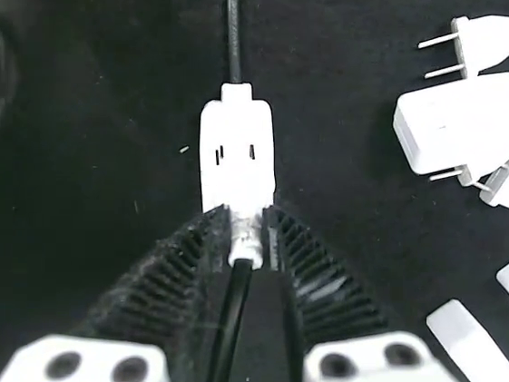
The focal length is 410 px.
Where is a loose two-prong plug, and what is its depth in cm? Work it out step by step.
Pixel: (505, 36)
Endpoints: (490, 16), (495, 64)
Size in the image = √((495 − 490)² + (64 − 16)²) = 48 px
Physical size ≈ 1.9 cm
Distance = focal length × physical size / size in the image = 410 × 1.9 / 48 = 16.2 cm
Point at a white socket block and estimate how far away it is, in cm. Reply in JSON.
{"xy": [469, 126], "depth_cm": 15.6}
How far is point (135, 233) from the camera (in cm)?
19.5
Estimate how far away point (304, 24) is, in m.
0.17
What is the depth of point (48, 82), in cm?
16.9
